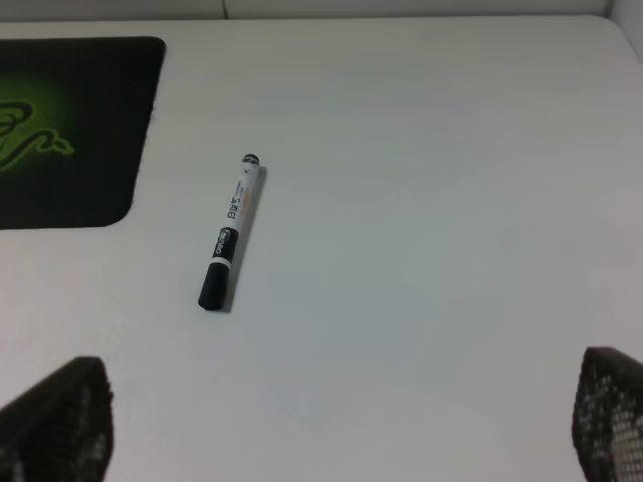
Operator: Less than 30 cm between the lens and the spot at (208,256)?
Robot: no
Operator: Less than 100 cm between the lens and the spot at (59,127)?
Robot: yes
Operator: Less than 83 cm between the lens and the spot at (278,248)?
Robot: yes
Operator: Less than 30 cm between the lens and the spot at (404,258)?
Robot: no
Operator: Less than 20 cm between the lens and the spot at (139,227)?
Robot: no
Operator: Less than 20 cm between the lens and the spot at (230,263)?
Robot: no
